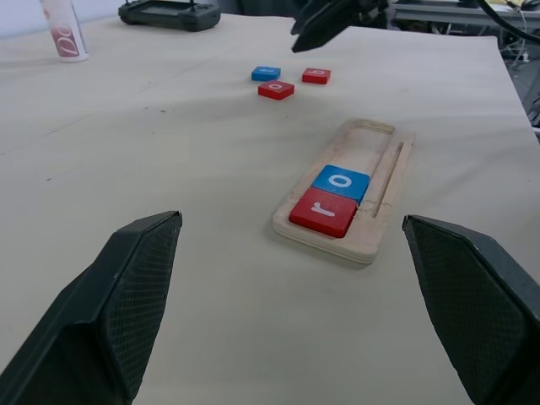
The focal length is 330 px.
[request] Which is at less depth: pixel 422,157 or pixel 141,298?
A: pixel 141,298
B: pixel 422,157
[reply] A
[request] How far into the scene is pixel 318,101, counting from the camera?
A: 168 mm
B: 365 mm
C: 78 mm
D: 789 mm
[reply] B
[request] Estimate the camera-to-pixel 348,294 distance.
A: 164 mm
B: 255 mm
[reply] A
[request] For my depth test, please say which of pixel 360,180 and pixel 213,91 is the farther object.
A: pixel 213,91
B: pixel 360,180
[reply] A
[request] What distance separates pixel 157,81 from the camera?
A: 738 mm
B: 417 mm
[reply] B
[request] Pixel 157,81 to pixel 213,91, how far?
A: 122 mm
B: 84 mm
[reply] B
